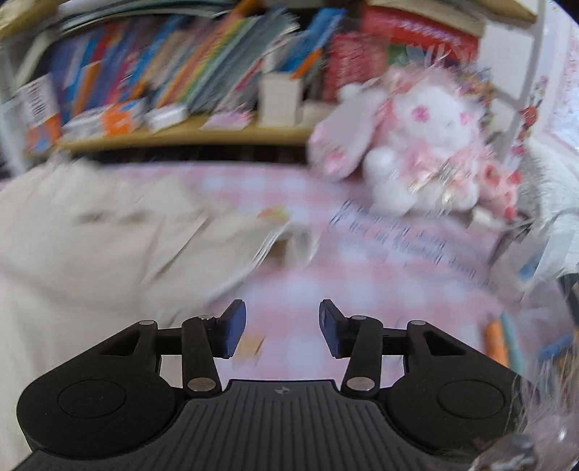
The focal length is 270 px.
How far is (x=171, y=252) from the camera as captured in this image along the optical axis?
24.8 centimetres

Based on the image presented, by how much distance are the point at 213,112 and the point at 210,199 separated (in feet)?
0.577

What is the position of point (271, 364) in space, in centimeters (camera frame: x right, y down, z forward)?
(-0.6, 9.0, 18.3)

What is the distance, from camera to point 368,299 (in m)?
0.223

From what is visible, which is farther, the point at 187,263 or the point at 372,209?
the point at 372,209

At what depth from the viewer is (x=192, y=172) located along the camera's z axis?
1.136 feet

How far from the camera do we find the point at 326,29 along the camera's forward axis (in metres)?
0.286

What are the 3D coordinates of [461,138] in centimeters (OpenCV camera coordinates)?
(20.5, -11.5, 23.9)

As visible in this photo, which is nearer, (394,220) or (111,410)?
(111,410)

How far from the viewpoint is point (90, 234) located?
25.8 centimetres

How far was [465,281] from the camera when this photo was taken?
23.6 cm

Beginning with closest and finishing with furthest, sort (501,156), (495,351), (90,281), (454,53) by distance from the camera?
(495,351), (90,281), (454,53), (501,156)

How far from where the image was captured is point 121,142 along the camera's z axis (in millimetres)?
356

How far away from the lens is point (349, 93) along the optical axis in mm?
291

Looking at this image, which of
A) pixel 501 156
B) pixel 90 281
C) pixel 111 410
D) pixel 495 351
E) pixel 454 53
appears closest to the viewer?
pixel 111 410

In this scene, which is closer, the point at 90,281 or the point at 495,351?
the point at 495,351

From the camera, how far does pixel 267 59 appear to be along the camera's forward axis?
1.073 ft

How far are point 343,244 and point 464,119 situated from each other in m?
0.206

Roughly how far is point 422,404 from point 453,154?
0.292 m

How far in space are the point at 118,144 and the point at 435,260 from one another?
0.471m

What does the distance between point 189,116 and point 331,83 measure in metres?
0.230

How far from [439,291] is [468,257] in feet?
0.246

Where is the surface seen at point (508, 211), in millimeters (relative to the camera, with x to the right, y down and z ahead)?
(316, -40, 273)
